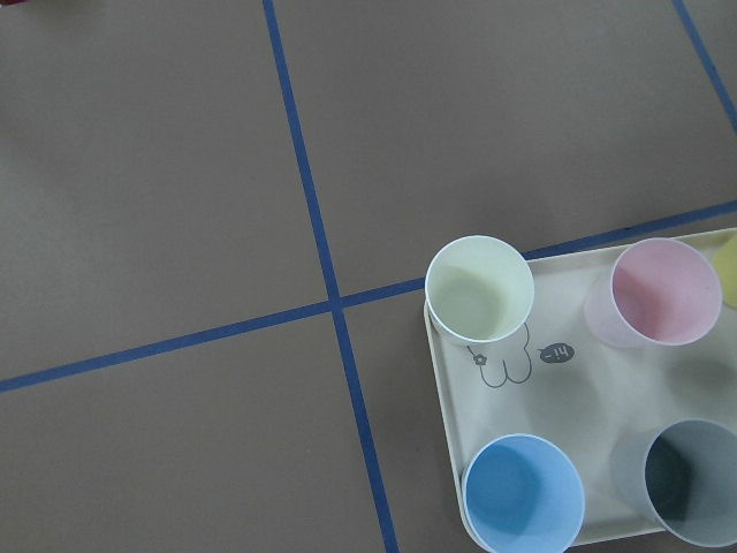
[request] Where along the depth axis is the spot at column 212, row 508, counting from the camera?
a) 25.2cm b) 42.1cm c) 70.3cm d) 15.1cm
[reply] b
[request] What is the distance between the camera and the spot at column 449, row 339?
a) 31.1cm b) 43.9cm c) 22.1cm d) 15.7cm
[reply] b
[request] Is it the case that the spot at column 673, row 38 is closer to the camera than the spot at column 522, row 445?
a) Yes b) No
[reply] b
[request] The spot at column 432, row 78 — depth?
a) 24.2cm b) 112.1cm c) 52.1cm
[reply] c
